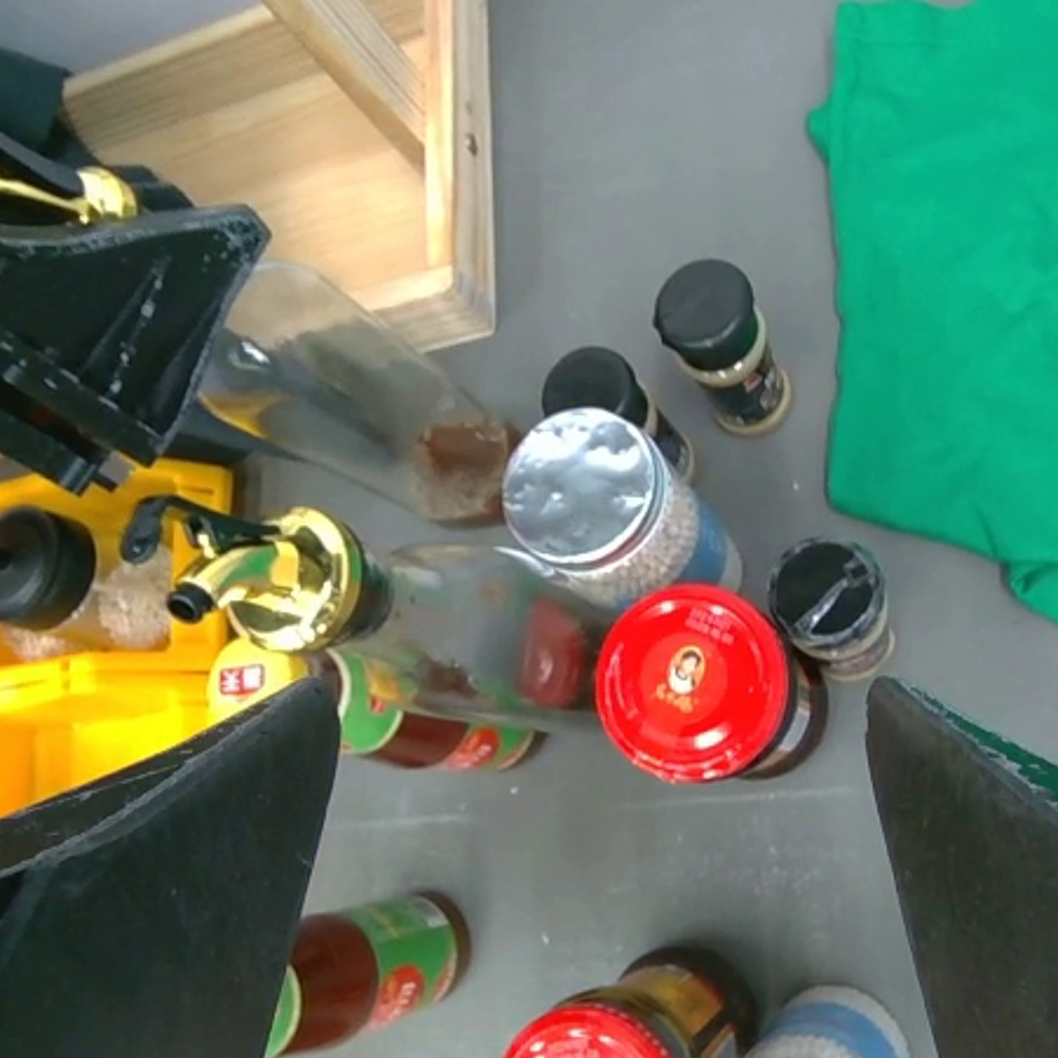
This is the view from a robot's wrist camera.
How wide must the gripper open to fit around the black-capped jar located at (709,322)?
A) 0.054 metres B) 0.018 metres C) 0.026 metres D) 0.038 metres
D
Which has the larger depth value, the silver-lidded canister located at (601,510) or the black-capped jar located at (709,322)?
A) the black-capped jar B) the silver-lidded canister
A
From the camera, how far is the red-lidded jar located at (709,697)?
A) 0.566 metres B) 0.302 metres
B
